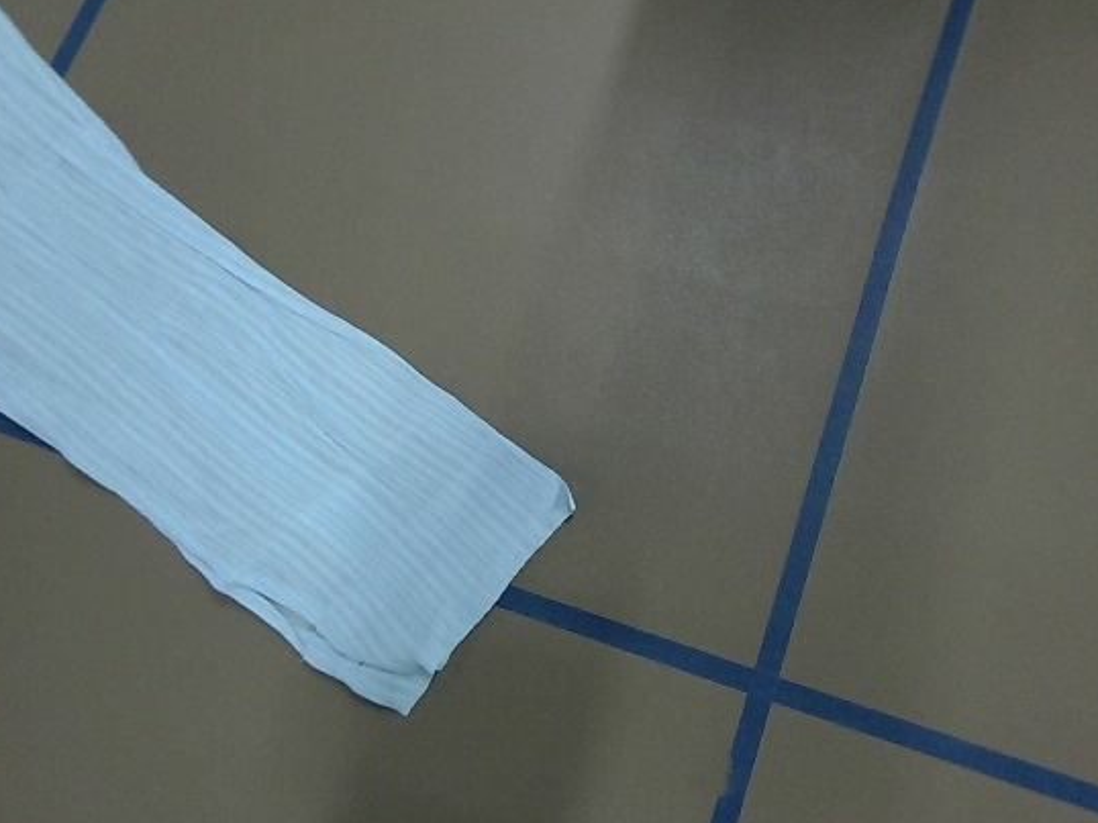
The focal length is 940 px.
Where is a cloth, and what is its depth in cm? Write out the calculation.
Pixel: (327, 487)
Edge pixels: (49, 444), (223, 239)
Size in the image = sqrt((223 - 49)^2 + (444 - 239)^2) = 269 px
Actual size ≈ 11.8 cm
Depth = focal length * actual size / size in the image = 940 * 11.8 / 269 = 41.2 cm
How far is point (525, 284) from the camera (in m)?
0.42
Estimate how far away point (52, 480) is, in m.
0.41
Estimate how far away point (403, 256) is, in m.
0.42
